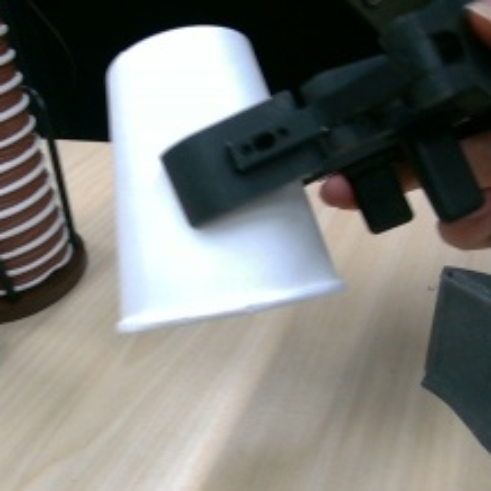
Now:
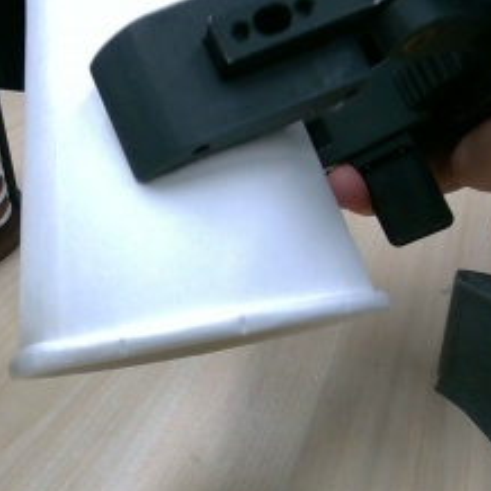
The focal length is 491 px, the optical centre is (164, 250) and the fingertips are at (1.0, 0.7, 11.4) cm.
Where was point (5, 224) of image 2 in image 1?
[68, 263]
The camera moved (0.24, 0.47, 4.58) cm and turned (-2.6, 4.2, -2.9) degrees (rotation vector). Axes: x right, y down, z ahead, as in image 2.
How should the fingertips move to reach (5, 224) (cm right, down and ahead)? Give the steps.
Match in image 1: (68, 263)
Lens distortion: small
Without the rotation = (68, 263) rotated by (2.6, -4.2, 2.9) degrees = (30, 235)
Disparity in x = 30 - 5 = 25 px
Pixels from centre = 30 - 164 = -134 px
Depth = (focal length * move right - pixels from centre * move ahead) / disparity = (491 * 0.24 - (-134) * 4.58) / 25 = (117.84 - (-613.72)) / 25 = 731.56 / 25 = 29.3 cm
Right of the camera = (x - centre x) * depth / focal length = (5 - 164) * 29.3 / 491 = -9.5 cm
Down from the camera = (y - centre y) * depth / focal length = (224 - 250) * 29.3 / 491 = -1.6 cm
Offset = (right, down, depth) - fingertips = (-9.5, -1.6, 29.3) - (1.0, 0.7, 11.4) = (-10.5, -2.3, 17.9) cm
Is that point where the fingertips would close? no
